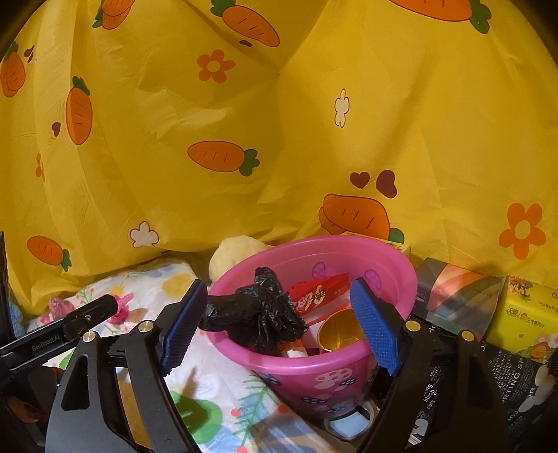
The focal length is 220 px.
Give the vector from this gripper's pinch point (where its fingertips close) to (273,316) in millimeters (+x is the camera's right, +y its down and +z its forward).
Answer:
(-5, 42, 52)

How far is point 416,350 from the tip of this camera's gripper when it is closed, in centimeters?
8.8

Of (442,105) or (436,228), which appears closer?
(442,105)

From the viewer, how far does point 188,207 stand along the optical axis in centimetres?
46.7

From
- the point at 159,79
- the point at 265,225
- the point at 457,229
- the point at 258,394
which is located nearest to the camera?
the point at 258,394

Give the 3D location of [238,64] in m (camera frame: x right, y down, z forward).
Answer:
(-0.086, -0.365, 0.372)

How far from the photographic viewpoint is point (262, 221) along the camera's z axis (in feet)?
1.865

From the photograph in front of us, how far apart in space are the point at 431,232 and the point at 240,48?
525 millimetres

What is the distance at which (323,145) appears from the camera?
401mm

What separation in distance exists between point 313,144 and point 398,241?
261 mm

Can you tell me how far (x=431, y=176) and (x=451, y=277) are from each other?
6.04 inches

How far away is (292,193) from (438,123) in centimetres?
37.7

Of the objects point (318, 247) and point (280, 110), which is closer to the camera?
point (318, 247)

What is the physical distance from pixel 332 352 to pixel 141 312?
0.339 m

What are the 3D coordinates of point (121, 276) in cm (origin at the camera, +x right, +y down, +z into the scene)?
(-37.7, 11.8, 41.4)

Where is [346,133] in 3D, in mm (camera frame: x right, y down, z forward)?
(119, -161, 330)

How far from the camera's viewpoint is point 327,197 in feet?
1.374

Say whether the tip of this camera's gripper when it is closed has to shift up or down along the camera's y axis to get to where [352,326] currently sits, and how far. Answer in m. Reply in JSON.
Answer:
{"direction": "down", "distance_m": 0.069}

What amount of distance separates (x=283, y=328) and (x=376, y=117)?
1.031 ft

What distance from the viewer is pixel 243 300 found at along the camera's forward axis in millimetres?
185

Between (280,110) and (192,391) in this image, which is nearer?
(192,391)

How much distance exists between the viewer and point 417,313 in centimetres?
26.6

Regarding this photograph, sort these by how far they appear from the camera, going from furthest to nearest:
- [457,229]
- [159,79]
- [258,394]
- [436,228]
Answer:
[159,79] > [436,228] > [457,229] > [258,394]

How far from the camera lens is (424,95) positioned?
0.201 metres

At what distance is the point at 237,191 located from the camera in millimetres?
525

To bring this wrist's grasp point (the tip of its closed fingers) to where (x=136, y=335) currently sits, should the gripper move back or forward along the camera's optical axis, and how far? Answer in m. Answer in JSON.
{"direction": "back", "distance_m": 0.064}

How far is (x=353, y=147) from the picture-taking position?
12.94 inches
